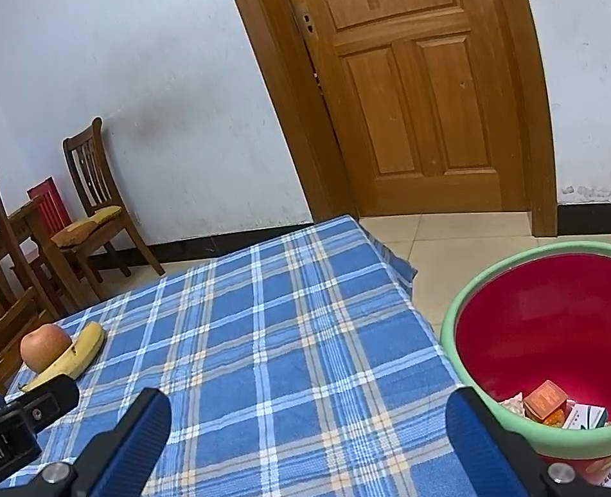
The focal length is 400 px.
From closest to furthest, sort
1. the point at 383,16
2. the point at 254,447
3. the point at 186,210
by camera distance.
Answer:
the point at 254,447 → the point at 383,16 → the point at 186,210

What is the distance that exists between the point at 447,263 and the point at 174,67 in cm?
136.5

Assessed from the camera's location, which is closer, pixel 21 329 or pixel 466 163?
pixel 21 329

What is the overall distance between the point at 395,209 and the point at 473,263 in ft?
1.771

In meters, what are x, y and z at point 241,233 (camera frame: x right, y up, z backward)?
(-0.303, 0.075, -1.870)

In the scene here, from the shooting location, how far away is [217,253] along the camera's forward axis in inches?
78.70

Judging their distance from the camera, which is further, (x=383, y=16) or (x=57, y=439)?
(x=383, y=16)

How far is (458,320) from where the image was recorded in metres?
0.357

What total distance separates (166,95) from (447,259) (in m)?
1.363

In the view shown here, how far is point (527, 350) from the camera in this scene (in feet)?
1.437

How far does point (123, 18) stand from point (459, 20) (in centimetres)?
142.1

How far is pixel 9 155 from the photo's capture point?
88.16 inches

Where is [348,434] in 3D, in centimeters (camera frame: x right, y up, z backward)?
(3.0, -12.9, -25.2)

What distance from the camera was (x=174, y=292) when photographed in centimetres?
53.1

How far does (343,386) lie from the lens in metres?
0.295

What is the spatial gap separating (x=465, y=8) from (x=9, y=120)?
109.36 inches

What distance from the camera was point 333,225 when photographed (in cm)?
56.7

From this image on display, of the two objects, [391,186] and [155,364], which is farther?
[391,186]

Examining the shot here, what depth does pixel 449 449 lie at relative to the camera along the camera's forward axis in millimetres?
215

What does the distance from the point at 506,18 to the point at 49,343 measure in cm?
144.0

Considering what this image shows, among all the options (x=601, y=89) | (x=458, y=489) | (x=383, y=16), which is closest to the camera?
(x=458, y=489)

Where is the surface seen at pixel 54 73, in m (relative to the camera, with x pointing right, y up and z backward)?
(-1.394, 1.021, -1.735)

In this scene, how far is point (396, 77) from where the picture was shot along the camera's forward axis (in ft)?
4.741
